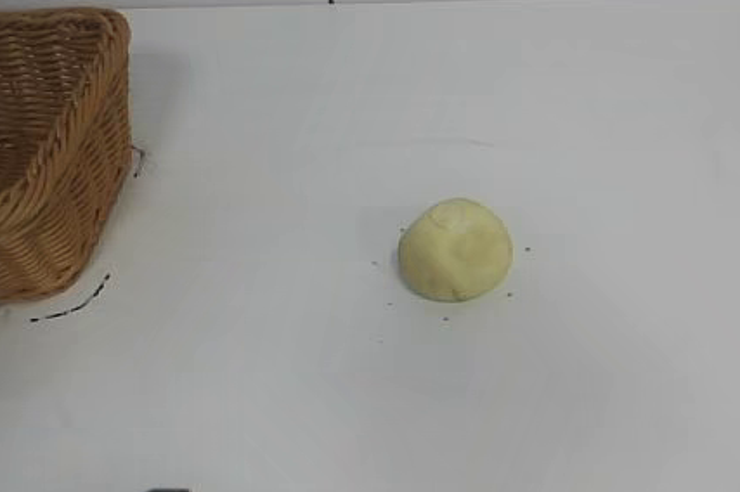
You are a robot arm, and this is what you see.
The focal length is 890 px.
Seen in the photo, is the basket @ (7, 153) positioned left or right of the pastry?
left

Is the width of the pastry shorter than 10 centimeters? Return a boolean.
true

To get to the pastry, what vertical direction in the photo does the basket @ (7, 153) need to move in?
down

